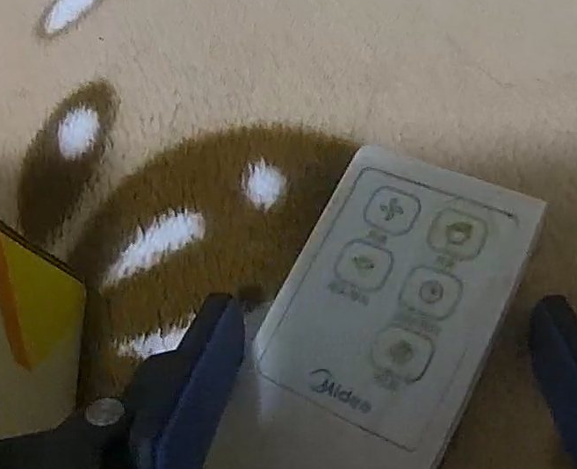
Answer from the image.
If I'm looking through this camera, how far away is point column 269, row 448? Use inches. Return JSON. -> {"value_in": 4.7}
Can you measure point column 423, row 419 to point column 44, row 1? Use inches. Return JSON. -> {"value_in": 9.4}
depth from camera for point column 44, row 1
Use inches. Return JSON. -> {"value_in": 8.9}
